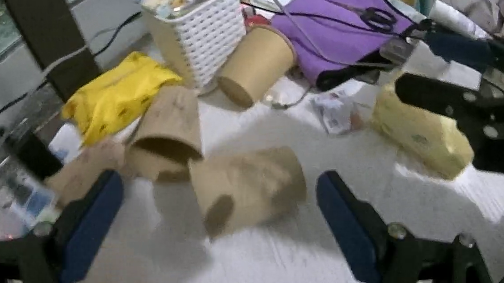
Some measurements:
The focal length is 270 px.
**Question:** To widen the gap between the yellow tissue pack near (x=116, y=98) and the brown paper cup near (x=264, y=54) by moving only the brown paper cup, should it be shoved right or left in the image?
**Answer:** right

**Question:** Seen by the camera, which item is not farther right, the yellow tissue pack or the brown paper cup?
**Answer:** the yellow tissue pack

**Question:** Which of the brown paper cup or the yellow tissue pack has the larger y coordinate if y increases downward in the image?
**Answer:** the yellow tissue pack

